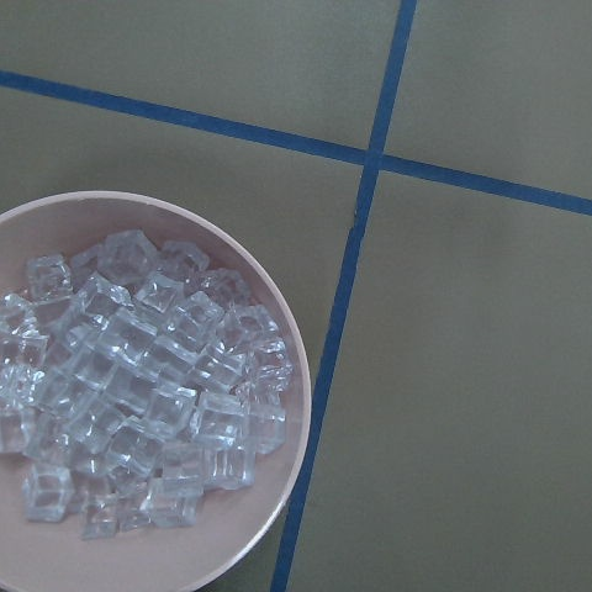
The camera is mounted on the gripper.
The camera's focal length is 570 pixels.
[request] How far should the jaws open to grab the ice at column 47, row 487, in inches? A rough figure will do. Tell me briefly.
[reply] The width of the ice at column 47, row 487 is 1 in.
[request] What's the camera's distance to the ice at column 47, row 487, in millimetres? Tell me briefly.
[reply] Measured from the camera, the ice at column 47, row 487 is 318 mm away.
